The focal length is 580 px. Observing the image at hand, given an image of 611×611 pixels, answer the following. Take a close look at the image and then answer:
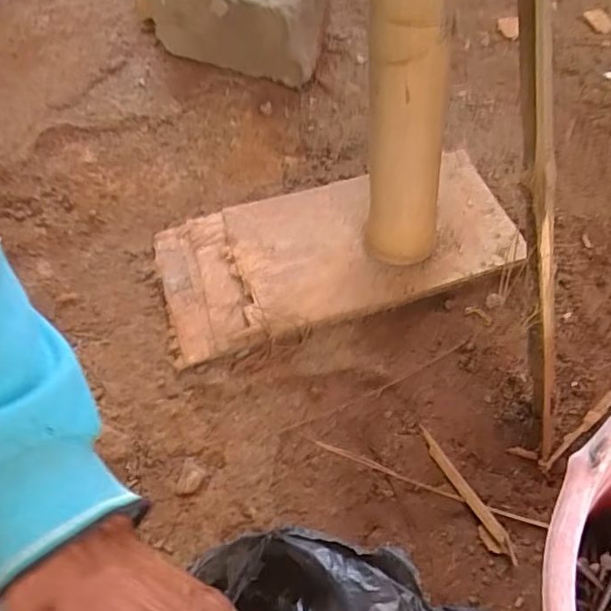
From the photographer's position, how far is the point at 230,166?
66.7 cm

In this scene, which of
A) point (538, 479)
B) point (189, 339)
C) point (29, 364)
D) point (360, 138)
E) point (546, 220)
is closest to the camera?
point (29, 364)

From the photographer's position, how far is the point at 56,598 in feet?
0.78

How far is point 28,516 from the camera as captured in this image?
0.24 meters

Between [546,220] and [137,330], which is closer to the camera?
[546,220]

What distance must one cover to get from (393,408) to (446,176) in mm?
264

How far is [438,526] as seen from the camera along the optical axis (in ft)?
1.42

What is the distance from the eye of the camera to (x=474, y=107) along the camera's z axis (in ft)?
2.25

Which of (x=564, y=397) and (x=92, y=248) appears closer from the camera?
(x=564, y=397)

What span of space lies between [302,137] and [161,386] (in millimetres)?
345

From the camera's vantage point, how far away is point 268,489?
1.499 feet

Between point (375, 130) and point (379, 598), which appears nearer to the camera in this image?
point (379, 598)

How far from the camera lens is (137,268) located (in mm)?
592

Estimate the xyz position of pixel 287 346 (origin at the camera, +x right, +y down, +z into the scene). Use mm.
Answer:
(-16, 37, 519)

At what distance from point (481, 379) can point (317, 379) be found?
0.469ft

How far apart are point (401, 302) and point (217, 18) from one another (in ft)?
1.34

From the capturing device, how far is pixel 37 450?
257mm

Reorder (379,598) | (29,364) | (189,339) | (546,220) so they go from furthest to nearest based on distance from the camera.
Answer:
(189,339)
(546,220)
(29,364)
(379,598)

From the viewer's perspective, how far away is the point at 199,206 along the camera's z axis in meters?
0.64

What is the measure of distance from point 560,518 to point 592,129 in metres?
0.52

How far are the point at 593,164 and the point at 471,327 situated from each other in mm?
258

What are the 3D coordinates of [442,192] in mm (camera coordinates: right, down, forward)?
(144, -118, 602)

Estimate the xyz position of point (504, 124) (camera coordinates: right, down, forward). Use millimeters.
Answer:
(235, -213, 679)
